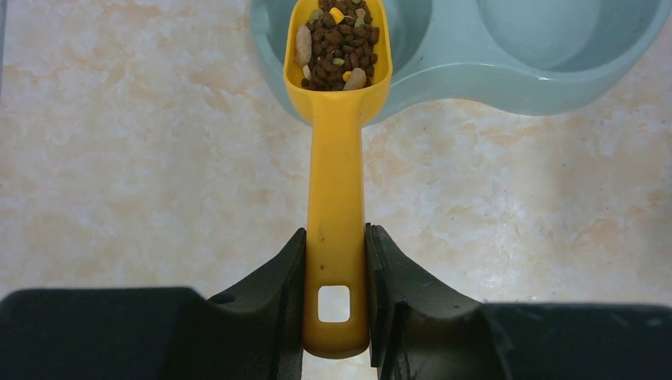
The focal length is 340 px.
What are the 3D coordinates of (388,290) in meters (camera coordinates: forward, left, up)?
(0.085, -0.012, -0.025)

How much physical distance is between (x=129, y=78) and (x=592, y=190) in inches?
16.19

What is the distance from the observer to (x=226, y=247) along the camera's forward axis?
0.999 ft

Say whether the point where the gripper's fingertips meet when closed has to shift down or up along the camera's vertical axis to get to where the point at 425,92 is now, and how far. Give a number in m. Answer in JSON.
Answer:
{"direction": "up", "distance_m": 0.095}

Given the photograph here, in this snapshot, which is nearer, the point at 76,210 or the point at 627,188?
the point at 627,188

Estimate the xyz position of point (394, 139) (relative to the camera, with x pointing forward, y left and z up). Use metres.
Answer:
(0.289, -0.044, 0.043)

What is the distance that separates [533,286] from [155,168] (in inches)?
13.56

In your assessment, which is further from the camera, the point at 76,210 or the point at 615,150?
the point at 76,210

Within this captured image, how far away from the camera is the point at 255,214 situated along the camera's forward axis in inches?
11.86

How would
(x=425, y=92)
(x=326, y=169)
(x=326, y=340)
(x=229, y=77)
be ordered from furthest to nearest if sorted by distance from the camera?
(x=229, y=77) > (x=425, y=92) > (x=326, y=169) > (x=326, y=340)

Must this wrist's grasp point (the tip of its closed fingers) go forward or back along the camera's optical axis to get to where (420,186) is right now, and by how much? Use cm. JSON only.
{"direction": "forward", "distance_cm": 14.0}

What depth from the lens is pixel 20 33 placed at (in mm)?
314

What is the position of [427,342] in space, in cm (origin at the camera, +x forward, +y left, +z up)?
(5.0, -1.3, -2.2)

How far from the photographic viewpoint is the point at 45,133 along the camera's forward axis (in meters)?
0.32

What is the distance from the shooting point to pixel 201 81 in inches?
11.87

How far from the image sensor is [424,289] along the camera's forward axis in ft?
0.28

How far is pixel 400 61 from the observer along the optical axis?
0.834 feet

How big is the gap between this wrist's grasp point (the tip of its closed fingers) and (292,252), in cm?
4.0

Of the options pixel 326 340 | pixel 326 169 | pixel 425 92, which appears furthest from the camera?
pixel 425 92

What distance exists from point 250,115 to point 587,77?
255mm

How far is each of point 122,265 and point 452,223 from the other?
29.9cm

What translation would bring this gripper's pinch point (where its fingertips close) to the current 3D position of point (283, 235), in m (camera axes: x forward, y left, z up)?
(0.151, 0.051, -0.020)

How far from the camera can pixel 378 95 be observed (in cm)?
17.1

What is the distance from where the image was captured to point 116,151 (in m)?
0.31

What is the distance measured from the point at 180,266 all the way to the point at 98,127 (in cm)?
14.8

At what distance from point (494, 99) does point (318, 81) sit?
0.502 ft

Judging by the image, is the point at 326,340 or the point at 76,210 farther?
the point at 76,210
